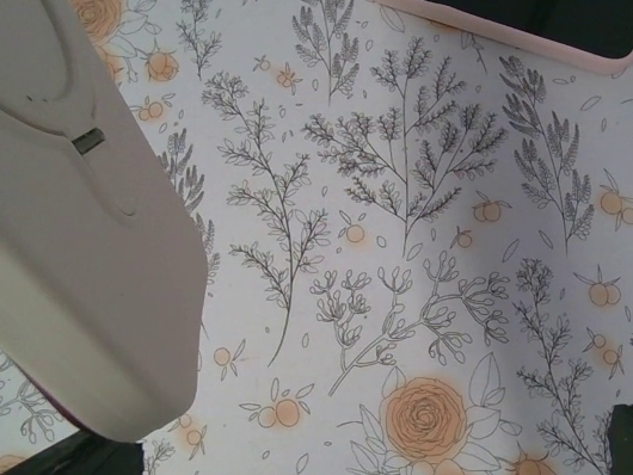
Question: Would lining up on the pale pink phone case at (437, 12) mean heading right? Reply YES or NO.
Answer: YES

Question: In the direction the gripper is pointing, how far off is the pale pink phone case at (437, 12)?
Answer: About 234 mm

